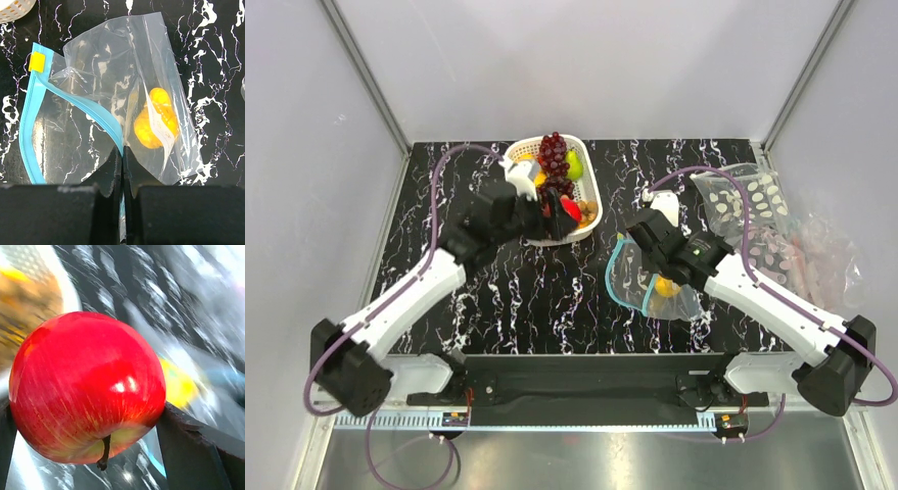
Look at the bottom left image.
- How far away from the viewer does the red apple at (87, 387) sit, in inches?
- 4.1 in from the camera.
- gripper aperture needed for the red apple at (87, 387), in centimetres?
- I'd say 7.3 cm.
